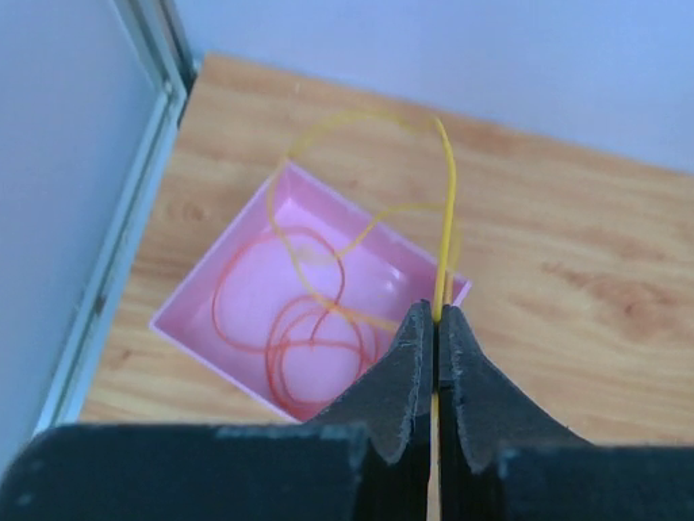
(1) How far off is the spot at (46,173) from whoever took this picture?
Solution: 42.3 cm.
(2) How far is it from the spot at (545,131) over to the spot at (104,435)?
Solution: 55.4 cm.
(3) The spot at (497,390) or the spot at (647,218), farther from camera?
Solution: The spot at (647,218).
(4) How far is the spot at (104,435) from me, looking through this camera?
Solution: 3.7 cm.
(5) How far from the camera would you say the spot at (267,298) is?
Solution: 48.6 cm.
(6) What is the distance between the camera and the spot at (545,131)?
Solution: 53.5 cm.
